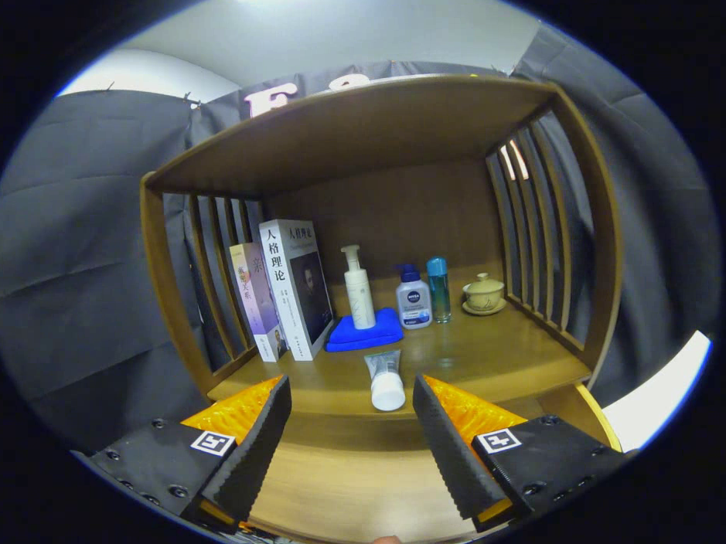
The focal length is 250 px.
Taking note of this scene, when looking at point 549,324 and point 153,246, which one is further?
point 549,324

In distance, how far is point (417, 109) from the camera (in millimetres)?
251

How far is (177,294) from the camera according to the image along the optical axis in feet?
0.97

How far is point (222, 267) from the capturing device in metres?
0.41

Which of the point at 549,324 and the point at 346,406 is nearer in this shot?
the point at 346,406

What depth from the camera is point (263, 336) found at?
0.40m

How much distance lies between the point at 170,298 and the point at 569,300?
0.57m

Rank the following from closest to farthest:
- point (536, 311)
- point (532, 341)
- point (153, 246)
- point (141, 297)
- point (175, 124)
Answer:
point (153, 246), point (532, 341), point (536, 311), point (141, 297), point (175, 124)

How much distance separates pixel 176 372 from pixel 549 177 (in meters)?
1.15

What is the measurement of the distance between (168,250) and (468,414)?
1.317 feet

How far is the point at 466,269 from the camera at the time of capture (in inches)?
21.19

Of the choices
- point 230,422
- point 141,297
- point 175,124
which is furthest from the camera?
point 175,124

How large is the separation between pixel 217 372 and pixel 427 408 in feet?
1.25

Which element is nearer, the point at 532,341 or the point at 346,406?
the point at 346,406

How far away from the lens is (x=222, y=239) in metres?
0.42

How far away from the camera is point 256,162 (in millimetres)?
337

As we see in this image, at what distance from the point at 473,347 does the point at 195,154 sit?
0.51 metres

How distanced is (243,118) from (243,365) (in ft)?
4.22

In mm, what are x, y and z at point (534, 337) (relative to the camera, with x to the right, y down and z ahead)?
(278, 117, 328)

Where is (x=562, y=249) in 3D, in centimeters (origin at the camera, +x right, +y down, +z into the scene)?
(27.4, -3.9, 26.7)

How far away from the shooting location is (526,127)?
0.26m

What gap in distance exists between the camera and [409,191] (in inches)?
21.05

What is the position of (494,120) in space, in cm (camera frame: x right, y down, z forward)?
(20.0, -26.4, 27.8)
